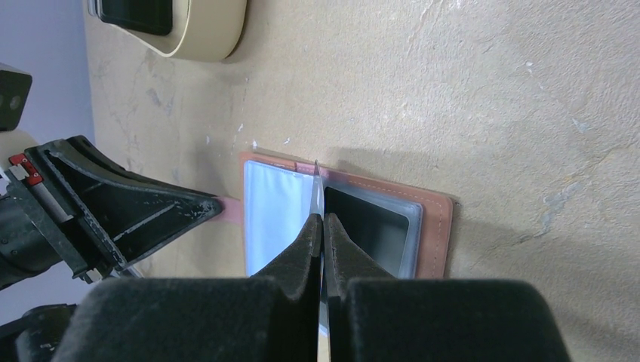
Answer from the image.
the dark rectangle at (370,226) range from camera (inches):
6.8
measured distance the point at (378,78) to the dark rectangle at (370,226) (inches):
3.0
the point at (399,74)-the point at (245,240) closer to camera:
point at (399,74)
